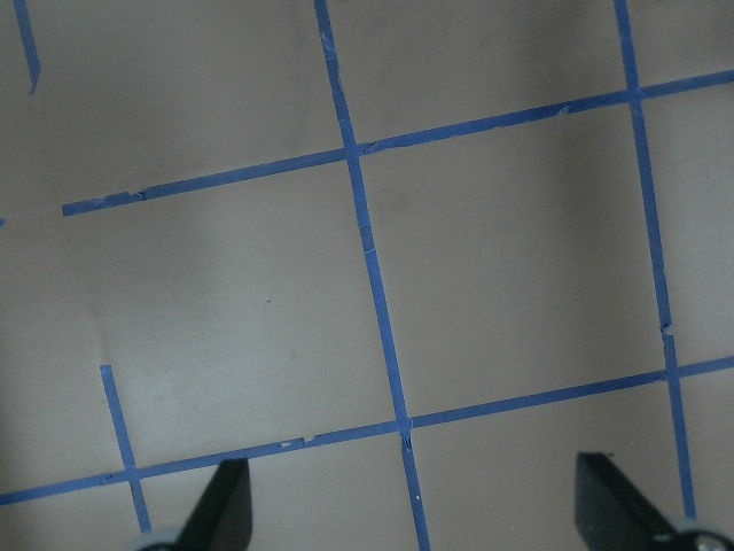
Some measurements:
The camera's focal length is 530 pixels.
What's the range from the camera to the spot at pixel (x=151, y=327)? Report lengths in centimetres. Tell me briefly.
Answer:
About 46.3 centimeters from the camera.
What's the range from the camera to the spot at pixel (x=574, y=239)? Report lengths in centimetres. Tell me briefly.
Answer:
About 45.3 centimeters from the camera.
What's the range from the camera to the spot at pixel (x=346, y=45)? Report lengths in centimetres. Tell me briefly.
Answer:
About 43.7 centimeters from the camera.
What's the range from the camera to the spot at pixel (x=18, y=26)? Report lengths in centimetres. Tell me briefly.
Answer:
About 43.7 centimeters from the camera.
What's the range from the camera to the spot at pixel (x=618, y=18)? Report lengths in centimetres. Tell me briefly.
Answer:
About 43.3 centimeters from the camera.
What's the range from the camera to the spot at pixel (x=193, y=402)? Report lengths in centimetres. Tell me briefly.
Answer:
About 47.0 centimeters from the camera.
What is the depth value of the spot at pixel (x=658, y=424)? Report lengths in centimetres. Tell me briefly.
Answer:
Around 46.9 centimeters.
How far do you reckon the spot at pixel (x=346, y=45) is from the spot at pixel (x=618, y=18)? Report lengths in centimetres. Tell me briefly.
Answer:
My estimate is 22.3 centimeters.
